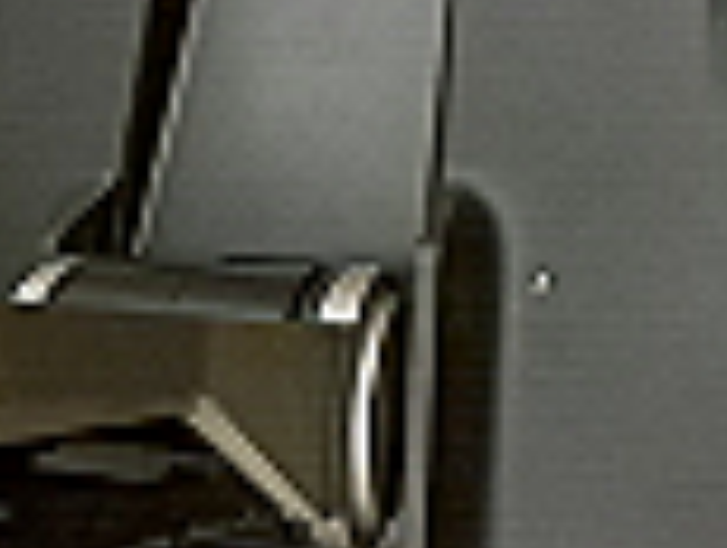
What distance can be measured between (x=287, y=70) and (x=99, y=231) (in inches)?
5.74

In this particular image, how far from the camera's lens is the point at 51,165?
504mm

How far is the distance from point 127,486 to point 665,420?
9.33 inches

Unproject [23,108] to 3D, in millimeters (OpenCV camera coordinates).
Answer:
(-209, -102, 520)

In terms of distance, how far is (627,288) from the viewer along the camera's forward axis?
397 mm

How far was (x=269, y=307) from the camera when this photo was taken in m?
0.343

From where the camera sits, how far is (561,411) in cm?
39.1

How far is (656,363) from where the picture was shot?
1.273ft

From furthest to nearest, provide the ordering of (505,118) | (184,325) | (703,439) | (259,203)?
(259,203) > (505,118) > (703,439) > (184,325)

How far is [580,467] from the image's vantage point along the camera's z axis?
0.385 meters

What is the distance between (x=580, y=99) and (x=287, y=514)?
0.801 ft

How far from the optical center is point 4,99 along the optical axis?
52.6 centimetres

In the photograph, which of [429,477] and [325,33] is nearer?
[429,477]

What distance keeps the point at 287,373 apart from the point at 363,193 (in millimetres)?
182

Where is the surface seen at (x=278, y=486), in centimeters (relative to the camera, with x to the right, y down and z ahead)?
(-3.0, 7.4, 30.2)

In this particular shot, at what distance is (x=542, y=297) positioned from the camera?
40.3 centimetres

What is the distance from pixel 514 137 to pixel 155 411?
250 mm

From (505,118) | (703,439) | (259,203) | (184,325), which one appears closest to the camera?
(184,325)

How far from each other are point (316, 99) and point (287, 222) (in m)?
0.078

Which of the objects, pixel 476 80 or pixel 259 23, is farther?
pixel 259 23

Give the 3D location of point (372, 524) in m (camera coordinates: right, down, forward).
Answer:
(0.004, 0.099, 0.340)

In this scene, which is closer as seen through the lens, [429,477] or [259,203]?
[429,477]

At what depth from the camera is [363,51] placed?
0.497m
